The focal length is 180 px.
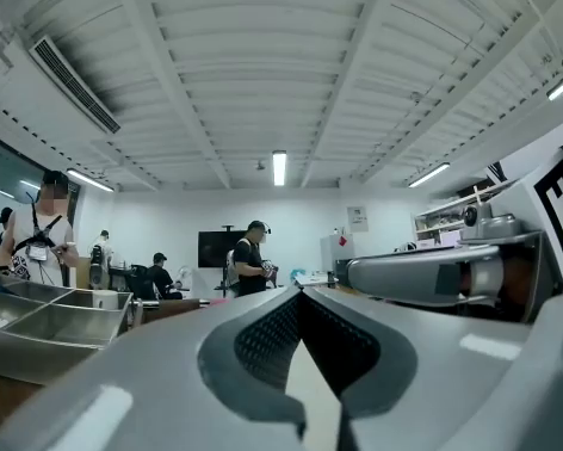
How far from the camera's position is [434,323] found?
57 mm

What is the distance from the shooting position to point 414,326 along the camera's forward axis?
59 mm

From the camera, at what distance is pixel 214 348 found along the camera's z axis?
5.6 cm

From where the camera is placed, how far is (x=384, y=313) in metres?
0.072

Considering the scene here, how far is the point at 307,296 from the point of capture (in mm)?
101

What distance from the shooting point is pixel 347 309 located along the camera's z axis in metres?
0.081
